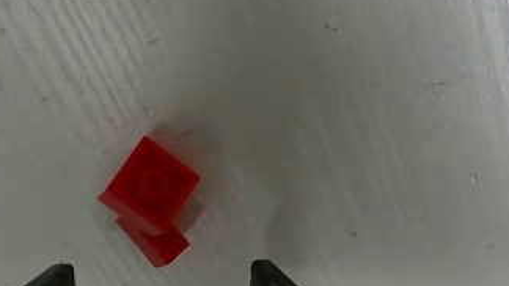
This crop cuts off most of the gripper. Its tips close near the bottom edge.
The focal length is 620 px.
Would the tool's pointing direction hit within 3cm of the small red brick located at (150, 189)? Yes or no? Yes
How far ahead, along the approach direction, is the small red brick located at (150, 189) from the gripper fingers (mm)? 13mm
